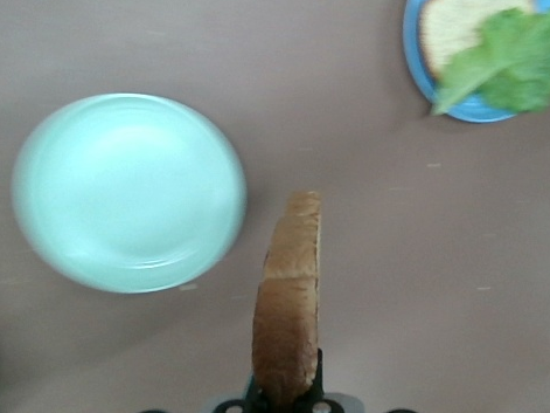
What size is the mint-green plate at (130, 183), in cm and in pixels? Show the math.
True size ≈ 22.2 cm
Opposite edges: (13, 193), (245, 193)
Apparent size = 245 − 13 = 232 px
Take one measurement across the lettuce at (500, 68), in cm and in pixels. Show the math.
True size ≈ 10.2 cm
Opposite edges: (499, 13), (502, 109)
Apparent size = √((502 − 499)² + (109 − 13)²) = 96 px
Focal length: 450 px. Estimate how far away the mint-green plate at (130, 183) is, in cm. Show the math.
Distance = focal length × true size / apparent size = 450 × 22.2 / 232 = 43.1 cm
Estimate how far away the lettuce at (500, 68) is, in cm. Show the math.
Distance = focal length × true size / apparent size = 450 × 10.2 / 96 = 47.8 cm
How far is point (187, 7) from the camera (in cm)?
42.6
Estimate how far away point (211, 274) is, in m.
0.503
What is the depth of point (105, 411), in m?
0.515
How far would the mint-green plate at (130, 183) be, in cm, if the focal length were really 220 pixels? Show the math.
Distance = focal length × true size / apparent size = 220 × 22.2 / 232 = 21.1 cm
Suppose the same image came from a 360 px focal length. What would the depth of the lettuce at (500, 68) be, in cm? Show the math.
Distance = focal length × true size / apparent size = 360 × 10.2 / 96 = 38.2 cm
